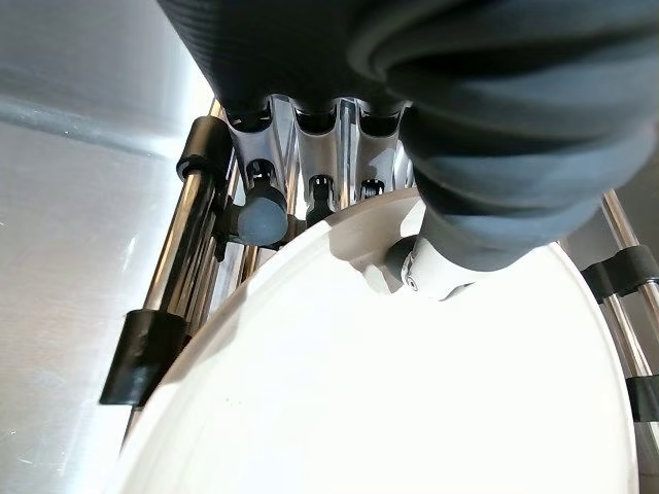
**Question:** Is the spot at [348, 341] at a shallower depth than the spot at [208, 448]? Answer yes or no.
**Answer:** No.

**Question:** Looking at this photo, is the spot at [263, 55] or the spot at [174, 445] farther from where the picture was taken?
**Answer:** The spot at [174, 445].

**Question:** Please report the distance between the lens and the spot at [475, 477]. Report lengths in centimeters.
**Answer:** Approximately 13.0 cm.

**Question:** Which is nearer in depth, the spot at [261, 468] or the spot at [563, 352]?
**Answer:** The spot at [261, 468].

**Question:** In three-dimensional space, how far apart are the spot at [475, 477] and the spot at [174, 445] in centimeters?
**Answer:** Approximately 11.4 cm.

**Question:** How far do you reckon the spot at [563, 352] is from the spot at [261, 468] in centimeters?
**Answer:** Approximately 14.0 cm.

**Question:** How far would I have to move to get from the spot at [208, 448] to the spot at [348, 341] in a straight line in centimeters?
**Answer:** Approximately 5.5 cm.

